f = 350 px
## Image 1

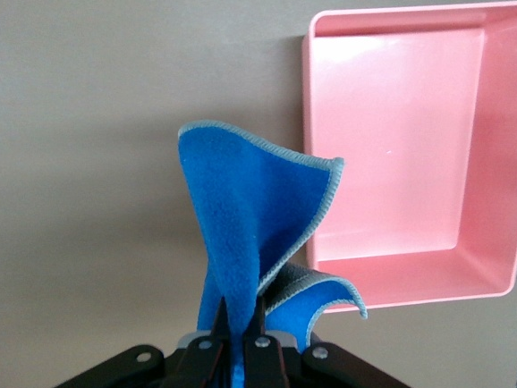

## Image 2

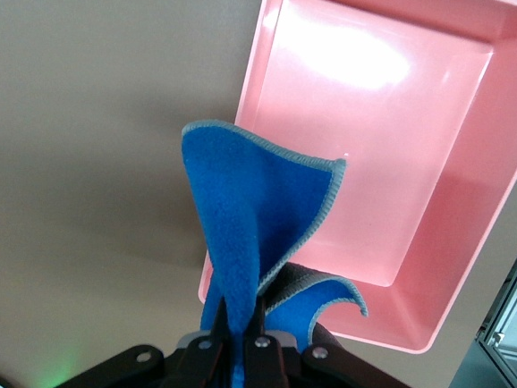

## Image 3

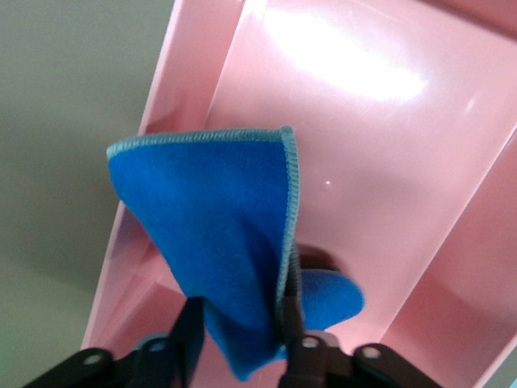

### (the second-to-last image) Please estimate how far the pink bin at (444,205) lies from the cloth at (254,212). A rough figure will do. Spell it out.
two hundred eighty-two millimetres

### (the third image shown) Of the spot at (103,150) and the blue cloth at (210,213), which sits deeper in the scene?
the spot at (103,150)

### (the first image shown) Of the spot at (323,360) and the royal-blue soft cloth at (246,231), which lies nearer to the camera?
the spot at (323,360)

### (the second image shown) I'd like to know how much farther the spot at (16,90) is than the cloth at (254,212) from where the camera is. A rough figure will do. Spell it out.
two hundred seven millimetres

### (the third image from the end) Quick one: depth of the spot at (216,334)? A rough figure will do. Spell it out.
one hundred twenty-six millimetres

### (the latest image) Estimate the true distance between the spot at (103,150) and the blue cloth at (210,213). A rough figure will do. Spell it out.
one hundred eighty-eight millimetres

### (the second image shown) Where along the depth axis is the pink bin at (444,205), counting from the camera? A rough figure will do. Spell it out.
three hundred seventy-three millimetres

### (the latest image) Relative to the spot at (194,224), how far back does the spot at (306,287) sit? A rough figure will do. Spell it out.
seventy-six millimetres

